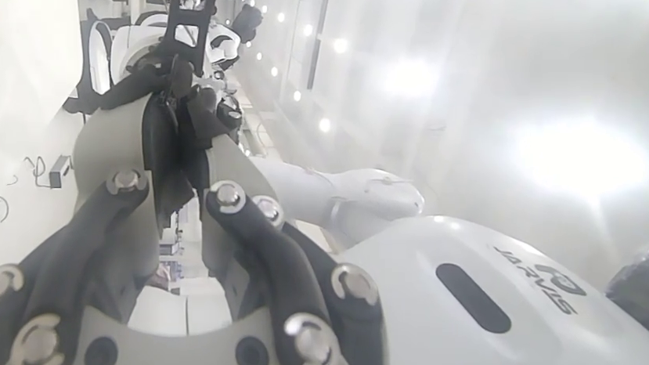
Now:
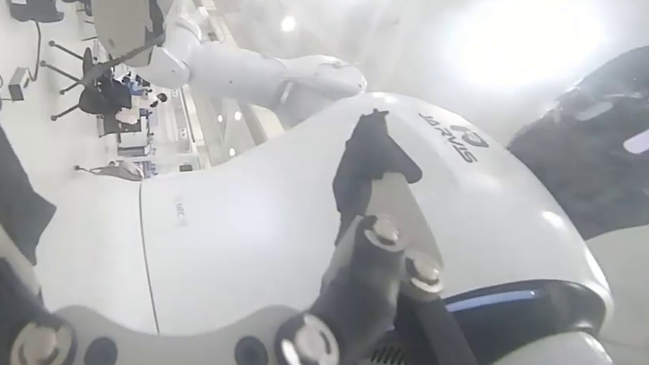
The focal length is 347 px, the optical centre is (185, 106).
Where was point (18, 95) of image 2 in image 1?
[56, 183]
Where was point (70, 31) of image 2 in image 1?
hidden
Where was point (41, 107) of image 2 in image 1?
[75, 196]
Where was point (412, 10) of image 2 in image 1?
[457, 118]
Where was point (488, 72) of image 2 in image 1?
[557, 189]
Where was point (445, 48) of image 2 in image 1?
[502, 160]
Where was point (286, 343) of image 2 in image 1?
on the gripper
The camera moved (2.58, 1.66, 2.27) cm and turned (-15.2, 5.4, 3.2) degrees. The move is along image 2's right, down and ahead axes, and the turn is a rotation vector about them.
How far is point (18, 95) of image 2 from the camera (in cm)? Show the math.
Same point in image 1: (56, 183)
Lens distortion: small
Without the rotation = (56, 183) rotated by (15.2, -5.4, -3.2) degrees = (23, 99)
Disparity in x = 23 - 18 = 5 px, too small to triangulate
Depth ≈ 233.3 cm
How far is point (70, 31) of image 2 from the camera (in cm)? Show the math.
Same point in image 1: hidden, so can't triangulate
Depth ≈ 370.7 cm
